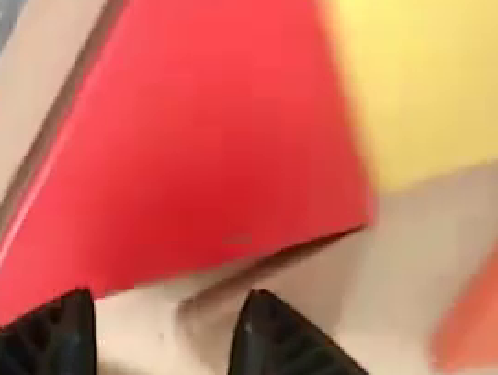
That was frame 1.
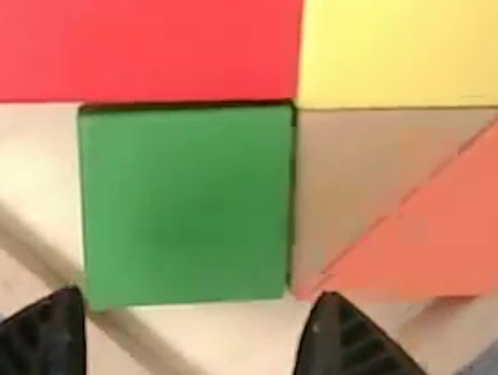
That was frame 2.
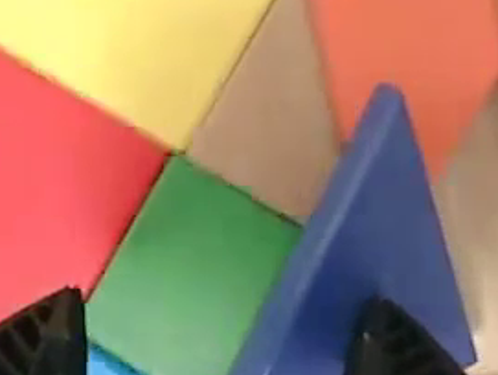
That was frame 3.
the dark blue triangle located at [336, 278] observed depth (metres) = 0.122
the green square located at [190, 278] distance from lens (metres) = 0.137
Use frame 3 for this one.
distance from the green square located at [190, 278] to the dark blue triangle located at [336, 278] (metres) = 0.027
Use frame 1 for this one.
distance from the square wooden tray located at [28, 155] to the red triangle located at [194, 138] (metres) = 0.025
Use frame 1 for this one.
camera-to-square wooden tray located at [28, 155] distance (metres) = 0.122
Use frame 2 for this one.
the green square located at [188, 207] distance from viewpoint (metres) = 0.142
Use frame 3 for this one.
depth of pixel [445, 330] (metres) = 0.137
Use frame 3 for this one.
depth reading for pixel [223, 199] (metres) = 0.133
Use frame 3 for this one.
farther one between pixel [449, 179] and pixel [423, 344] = pixel [449, 179]
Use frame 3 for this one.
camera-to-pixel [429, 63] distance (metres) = 0.127
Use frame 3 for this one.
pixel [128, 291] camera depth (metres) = 0.138
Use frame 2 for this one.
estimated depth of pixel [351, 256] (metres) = 0.150
